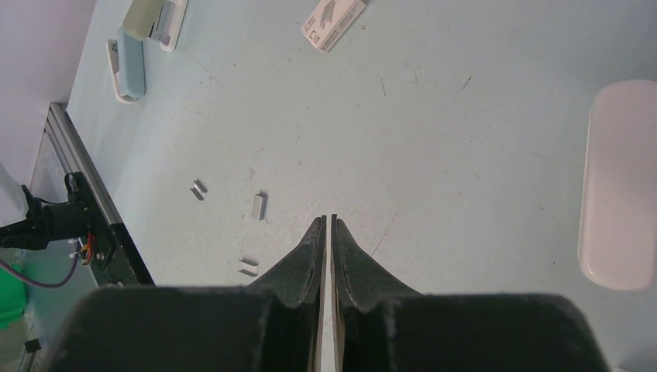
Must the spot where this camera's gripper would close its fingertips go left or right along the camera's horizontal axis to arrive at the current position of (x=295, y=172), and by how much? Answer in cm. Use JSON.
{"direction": "left", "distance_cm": 3.4}

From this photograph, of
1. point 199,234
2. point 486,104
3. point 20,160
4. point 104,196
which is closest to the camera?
point 486,104

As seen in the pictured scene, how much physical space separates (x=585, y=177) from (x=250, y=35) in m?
0.337

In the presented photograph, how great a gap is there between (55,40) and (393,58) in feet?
2.390

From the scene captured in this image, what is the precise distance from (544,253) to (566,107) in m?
0.095

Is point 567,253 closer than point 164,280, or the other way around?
point 567,253

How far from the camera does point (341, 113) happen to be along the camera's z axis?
30.4 cm

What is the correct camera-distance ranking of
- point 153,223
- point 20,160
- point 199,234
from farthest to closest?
point 20,160 → point 153,223 → point 199,234

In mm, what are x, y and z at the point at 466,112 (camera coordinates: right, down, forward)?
(99, -54, 244)

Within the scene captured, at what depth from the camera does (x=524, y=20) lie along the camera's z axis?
22.1 centimetres

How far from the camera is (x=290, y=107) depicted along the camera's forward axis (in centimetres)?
33.8

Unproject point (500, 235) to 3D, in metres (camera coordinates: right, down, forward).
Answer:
(0.118, 0.035, 0.233)

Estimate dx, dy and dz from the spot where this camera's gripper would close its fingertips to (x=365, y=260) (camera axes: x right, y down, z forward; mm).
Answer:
(11, 4, -55)

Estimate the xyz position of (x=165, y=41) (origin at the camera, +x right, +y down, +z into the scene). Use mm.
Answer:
(-222, -194, 444)

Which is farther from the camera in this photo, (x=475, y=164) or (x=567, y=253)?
(x=475, y=164)

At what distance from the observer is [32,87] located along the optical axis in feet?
2.242

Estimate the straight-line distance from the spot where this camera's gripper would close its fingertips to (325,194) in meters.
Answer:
0.168

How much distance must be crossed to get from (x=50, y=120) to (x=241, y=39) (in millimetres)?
619

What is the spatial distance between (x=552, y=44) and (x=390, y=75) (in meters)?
0.113

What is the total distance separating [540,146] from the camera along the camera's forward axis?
0.716 feet

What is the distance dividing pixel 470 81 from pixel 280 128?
187 mm

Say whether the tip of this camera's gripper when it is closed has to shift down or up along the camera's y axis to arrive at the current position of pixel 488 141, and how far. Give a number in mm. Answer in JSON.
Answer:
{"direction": "up", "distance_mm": 49}

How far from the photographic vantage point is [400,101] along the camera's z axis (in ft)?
0.892

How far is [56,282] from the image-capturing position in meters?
0.739

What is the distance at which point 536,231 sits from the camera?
0.723 feet

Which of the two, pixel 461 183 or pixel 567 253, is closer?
pixel 567 253

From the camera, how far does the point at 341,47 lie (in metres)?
0.302
